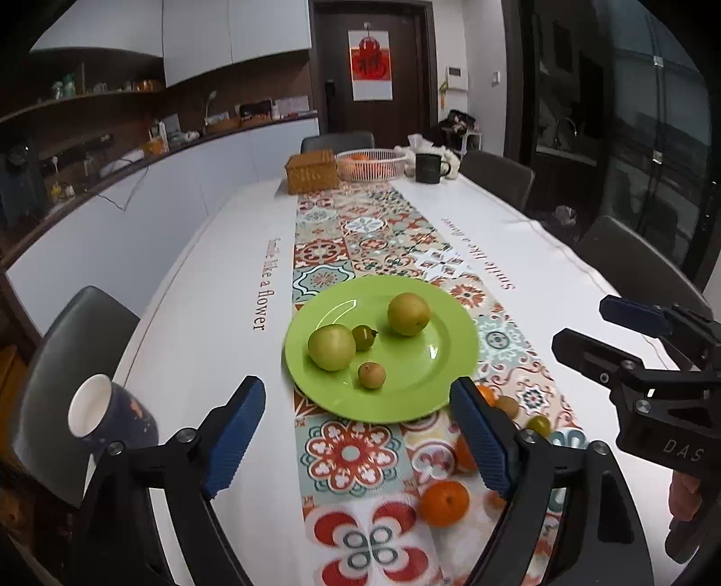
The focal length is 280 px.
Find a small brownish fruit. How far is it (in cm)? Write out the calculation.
Pixel: (371, 375)
Edge pixels: (358, 375), (386, 375)
Span in the image = 386 − 358 = 28 px
Physical span ≈ 2.7 cm
Distance = focal length × physical span ÷ span in the image = 280 × 2.7 ÷ 28 = 27.0 cm
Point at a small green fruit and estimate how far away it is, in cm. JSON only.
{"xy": [364, 337], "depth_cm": 29.7}
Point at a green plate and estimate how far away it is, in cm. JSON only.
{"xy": [418, 392], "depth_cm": 25.4}
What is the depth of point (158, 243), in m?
1.070
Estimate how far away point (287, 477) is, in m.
0.207
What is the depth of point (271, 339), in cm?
33.9
